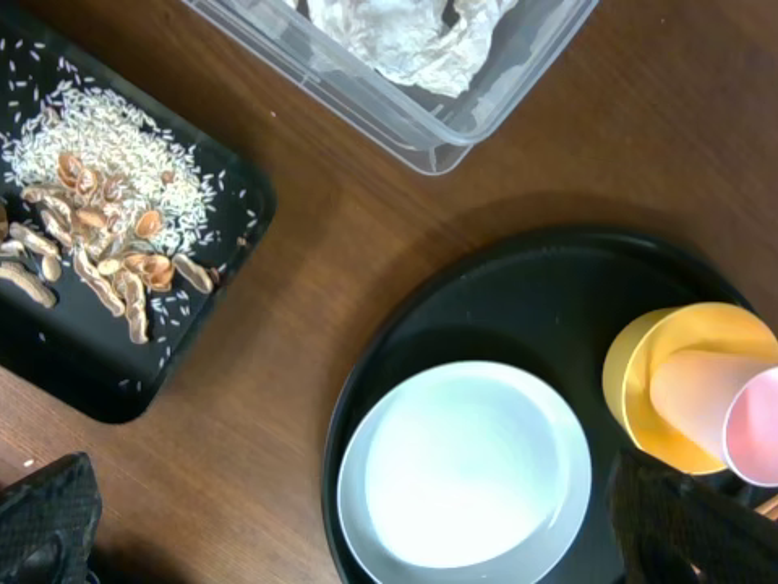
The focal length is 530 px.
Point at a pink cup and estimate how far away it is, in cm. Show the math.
Location: (751, 407)
Edges: (733, 469), (751, 357)
Span in the image = sqrt((751 - 733)^2 + (469 - 357)^2) = 113 px
Actual span ≈ 7.0 cm
Depth = focal length * actual span / span in the image = 530 * 7.0 / 113 = 32.8 cm
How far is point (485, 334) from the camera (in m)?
0.384
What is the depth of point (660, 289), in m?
0.394
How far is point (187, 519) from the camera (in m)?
0.376
